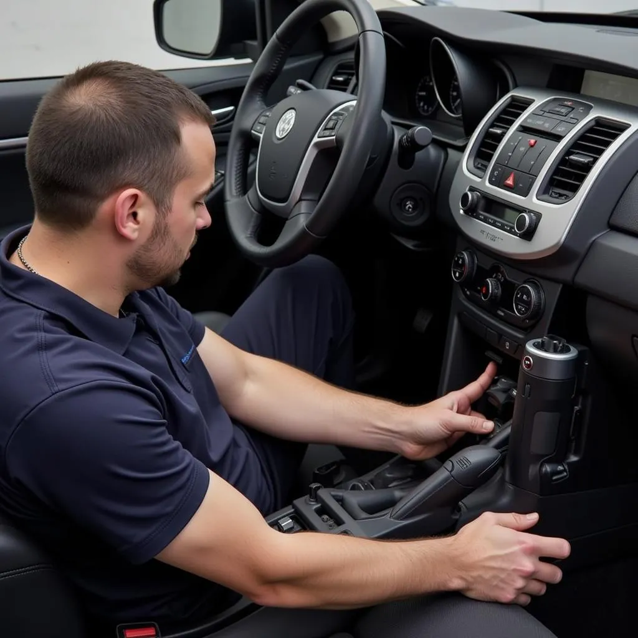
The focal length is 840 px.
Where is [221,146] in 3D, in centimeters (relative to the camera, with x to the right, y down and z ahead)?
(-28, -50, 246)

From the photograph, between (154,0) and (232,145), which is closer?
(232,145)

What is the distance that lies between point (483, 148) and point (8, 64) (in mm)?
2217

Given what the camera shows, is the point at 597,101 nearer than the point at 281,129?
Yes

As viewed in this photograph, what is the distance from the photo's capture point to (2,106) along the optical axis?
7.04 ft

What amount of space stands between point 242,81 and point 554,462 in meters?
1.54

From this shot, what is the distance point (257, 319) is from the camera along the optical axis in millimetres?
1711

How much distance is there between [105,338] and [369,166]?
72 cm

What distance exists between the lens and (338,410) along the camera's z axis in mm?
1574

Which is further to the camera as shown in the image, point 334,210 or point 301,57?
point 301,57

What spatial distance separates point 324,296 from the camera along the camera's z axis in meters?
1.73

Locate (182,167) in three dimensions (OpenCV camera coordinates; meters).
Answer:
(-0.18, -0.20, 1.12)

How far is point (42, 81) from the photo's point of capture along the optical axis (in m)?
2.26

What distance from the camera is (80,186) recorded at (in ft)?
3.42

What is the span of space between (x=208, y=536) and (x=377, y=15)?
1058 mm

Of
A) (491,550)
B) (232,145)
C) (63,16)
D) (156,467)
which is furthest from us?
(63,16)

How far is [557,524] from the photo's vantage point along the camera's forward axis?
1.38m

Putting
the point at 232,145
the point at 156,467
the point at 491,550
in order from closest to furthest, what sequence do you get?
the point at 156,467 → the point at 491,550 → the point at 232,145

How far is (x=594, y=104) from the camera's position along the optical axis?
4.39 feet

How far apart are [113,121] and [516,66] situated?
0.82 metres

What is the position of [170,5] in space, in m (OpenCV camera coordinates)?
(-0.43, -0.91, 2.44)

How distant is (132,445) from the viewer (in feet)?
3.20

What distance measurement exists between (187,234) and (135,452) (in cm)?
33
